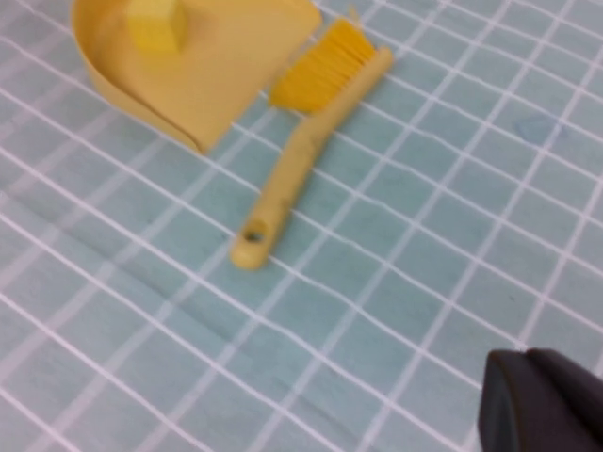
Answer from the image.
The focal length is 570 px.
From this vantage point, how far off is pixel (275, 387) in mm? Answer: about 332 millimeters
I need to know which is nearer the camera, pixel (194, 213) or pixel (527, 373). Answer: pixel (527, 373)
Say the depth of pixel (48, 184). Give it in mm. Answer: about 401 millimeters
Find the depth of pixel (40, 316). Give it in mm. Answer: about 348 millimeters
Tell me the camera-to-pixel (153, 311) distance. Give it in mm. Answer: about 353 millimeters
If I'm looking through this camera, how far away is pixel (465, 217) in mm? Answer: about 405 millimeters
